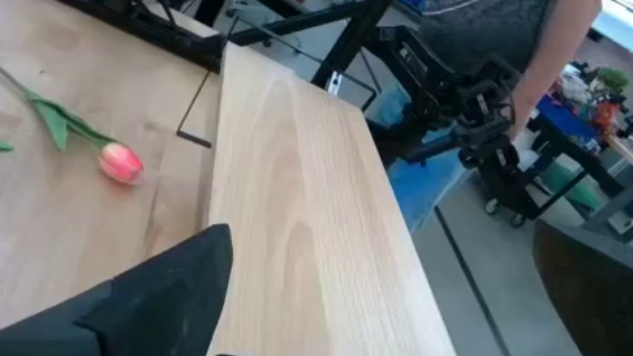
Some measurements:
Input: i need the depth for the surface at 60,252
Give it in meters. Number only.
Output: 0.362
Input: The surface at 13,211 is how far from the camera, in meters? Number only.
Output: 0.365
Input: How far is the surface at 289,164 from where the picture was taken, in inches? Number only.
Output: 15.0
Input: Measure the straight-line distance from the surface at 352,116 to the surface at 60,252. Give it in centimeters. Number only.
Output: 34.4
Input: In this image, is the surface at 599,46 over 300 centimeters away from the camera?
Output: yes
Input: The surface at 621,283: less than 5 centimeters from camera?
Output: no
